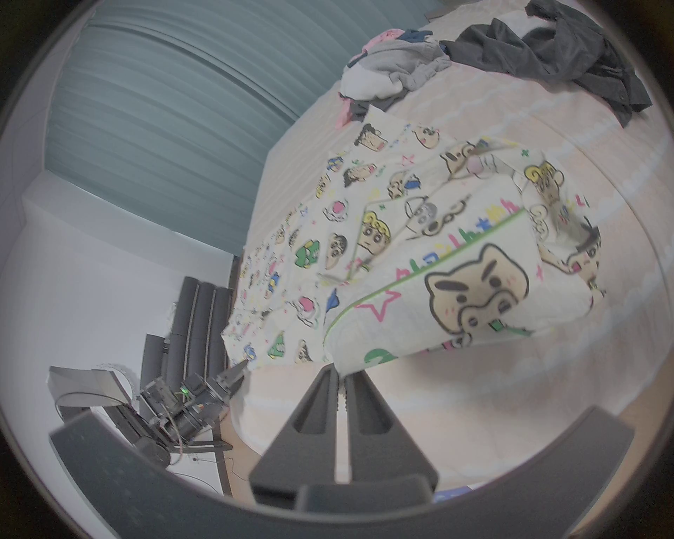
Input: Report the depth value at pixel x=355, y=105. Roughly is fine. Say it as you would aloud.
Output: three hundred twenty-nine millimetres
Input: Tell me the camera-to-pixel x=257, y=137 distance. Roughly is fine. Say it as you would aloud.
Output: one thousand one hundred seventy-four millimetres
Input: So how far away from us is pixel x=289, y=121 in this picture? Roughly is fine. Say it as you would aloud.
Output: one thousand one hundred twenty-eight millimetres
